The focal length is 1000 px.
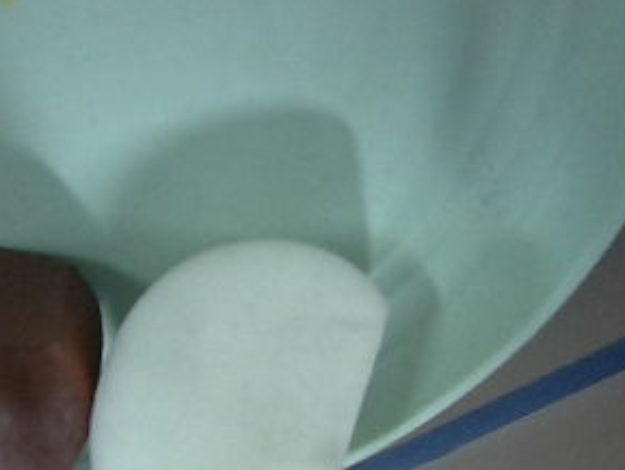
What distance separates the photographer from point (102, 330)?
7.17 inches

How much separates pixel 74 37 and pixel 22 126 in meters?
0.018

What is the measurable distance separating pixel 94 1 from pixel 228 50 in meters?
0.022

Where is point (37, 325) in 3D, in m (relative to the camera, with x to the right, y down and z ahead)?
(-0.046, 0.015, 0.164)

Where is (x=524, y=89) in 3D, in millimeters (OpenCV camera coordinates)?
(34, -23, 167)

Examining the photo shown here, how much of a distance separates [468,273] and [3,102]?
85mm

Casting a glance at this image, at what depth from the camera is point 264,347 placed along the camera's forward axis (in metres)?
0.161

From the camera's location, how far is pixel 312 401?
0.162 metres

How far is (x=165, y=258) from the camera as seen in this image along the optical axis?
0.600ft

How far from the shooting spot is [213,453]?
0.158m

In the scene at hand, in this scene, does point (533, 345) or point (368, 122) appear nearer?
point (368, 122)

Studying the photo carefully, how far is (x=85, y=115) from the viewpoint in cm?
16.4

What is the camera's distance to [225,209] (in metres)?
0.178

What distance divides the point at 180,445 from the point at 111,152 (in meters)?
0.050

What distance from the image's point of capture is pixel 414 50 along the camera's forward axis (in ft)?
0.545

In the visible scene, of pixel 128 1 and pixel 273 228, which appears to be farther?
pixel 273 228

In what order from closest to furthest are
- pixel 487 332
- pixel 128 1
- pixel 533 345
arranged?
pixel 128 1
pixel 487 332
pixel 533 345

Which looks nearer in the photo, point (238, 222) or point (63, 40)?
point (63, 40)

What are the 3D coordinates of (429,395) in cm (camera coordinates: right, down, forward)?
(2.1, 2.9, 18.3)

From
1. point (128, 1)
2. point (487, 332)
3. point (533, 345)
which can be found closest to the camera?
point (128, 1)

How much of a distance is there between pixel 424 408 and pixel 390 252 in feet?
0.096

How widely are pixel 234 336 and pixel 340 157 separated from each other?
37 millimetres

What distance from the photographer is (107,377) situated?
0.550 ft
